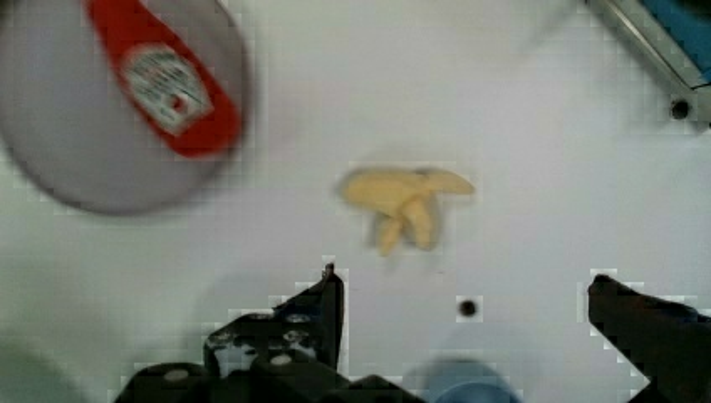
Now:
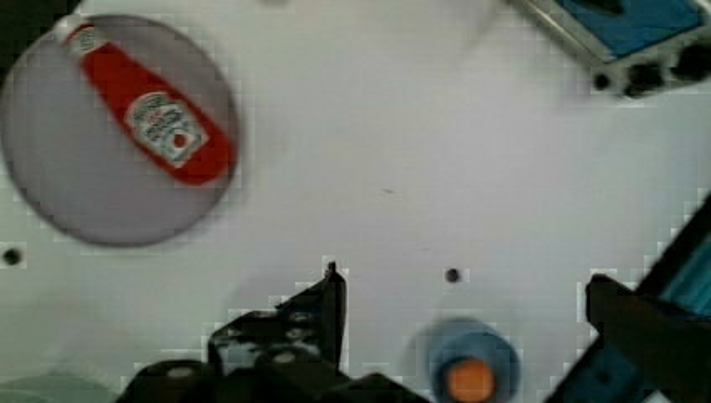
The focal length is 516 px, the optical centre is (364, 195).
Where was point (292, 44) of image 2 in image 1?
out of view
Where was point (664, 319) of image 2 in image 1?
on the gripper
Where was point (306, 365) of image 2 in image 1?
on the gripper
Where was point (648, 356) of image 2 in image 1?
on the gripper
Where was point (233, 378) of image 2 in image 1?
on the gripper
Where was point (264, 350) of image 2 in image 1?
on the gripper
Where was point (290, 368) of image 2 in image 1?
on the gripper
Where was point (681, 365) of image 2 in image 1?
on the gripper
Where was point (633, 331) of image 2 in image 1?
on the gripper
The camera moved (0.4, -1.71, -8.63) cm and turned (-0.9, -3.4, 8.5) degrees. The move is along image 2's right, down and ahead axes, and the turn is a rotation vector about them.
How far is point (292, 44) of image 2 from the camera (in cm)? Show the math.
In image 1: out of view, so can't triangulate
Depth ≈ 44.0 cm
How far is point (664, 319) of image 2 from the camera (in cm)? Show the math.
In image 1: it moves with the camera, so can't triangulate
Depth ≈ 12.9 cm
